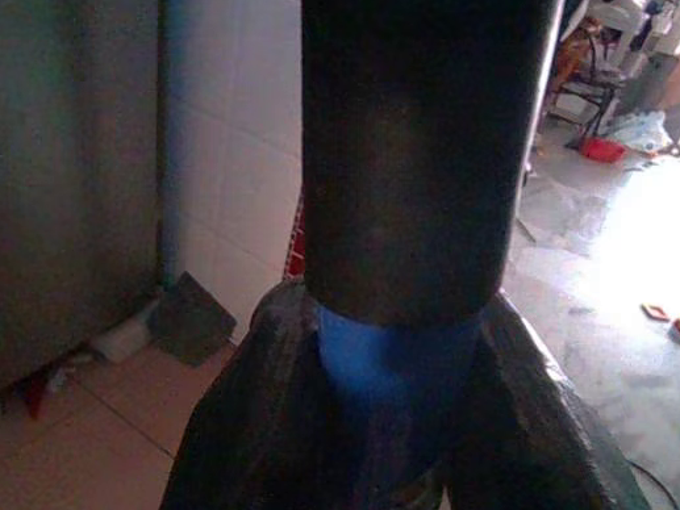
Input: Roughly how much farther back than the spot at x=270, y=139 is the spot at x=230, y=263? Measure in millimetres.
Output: 139 mm
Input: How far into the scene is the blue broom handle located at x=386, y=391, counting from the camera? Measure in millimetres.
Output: 64 mm
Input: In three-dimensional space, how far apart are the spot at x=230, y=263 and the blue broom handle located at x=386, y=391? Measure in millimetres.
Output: 973 mm
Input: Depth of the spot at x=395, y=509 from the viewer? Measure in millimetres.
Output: 79 mm
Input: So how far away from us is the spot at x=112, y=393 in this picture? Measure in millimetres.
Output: 919 mm
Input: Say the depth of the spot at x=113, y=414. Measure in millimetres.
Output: 889 mm
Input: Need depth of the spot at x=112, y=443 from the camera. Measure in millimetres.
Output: 852 mm
